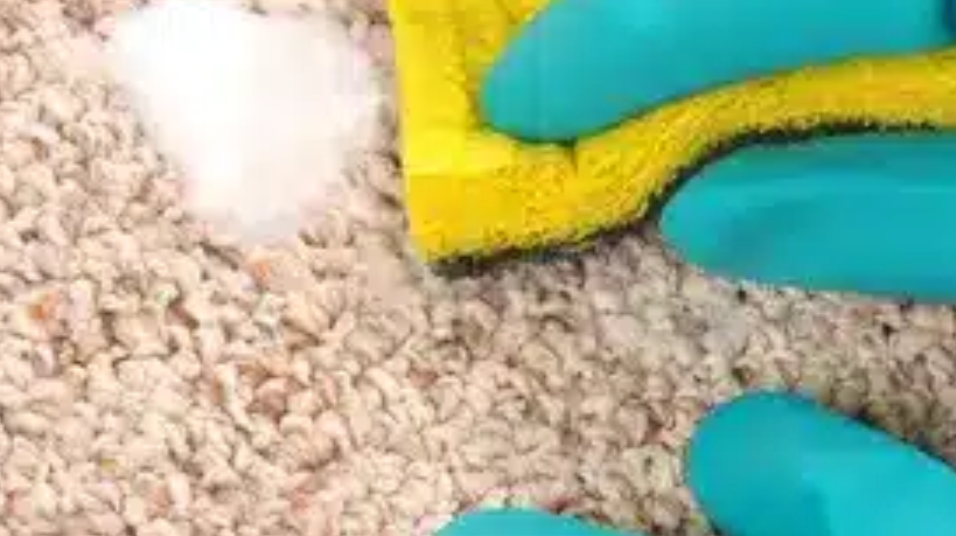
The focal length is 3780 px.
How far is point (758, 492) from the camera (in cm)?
55.4
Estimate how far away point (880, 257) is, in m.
0.55
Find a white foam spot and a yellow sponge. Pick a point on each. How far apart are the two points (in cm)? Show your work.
White foam spot: at (246, 110), depth ≈ 56.8 cm
Yellow sponge: at (646, 152), depth ≈ 55.0 cm
Gap across the image ≈ 6.2 cm
Depth gap = 56.8 − 55.0 = 1.8 cm
Straight-line distance = √(gap across the image² + depth gap²) = √(6.2² + 1.8²) = 6.5 cm
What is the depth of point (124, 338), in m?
0.56
